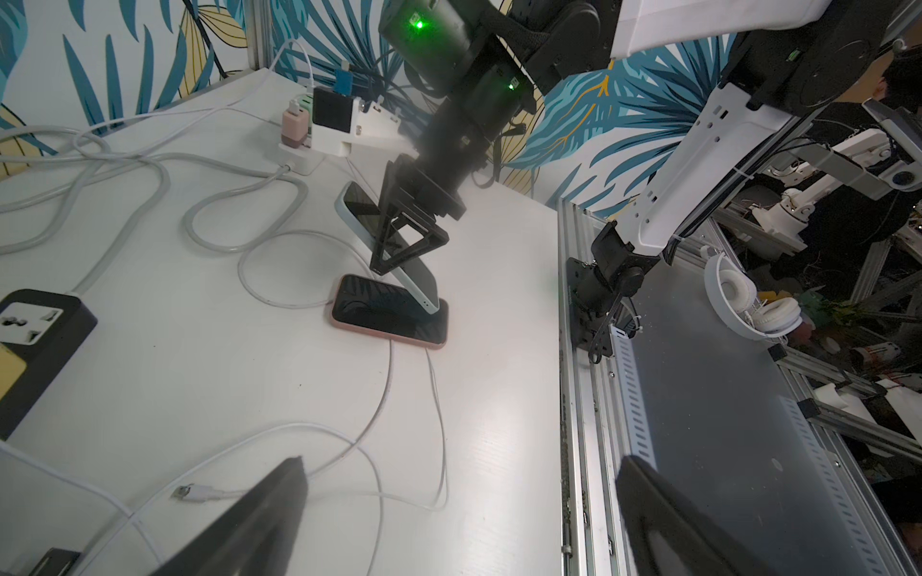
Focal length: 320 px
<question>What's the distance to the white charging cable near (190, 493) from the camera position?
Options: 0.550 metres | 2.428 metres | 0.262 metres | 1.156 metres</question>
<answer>0.262 metres</answer>
